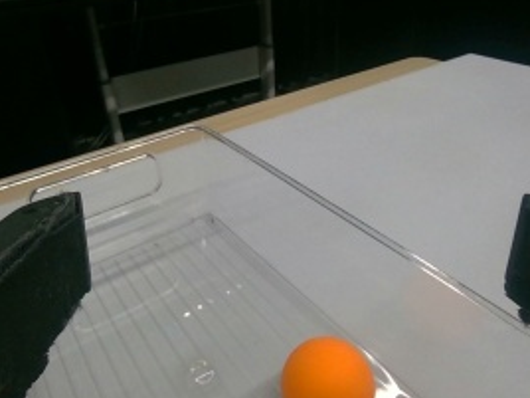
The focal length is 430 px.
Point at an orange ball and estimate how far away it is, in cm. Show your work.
Position in the image: (327, 373)
Endpoints: (281, 377), (372, 377)
Span in the image = 372 - 281 = 91 px
True span ≈ 3.9 cm
Distance = focal length · true span / span in the image = 430 · 3.9 / 91 = 18.4 cm
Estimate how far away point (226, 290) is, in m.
0.275
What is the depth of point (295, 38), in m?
2.219
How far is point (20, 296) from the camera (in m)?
0.066
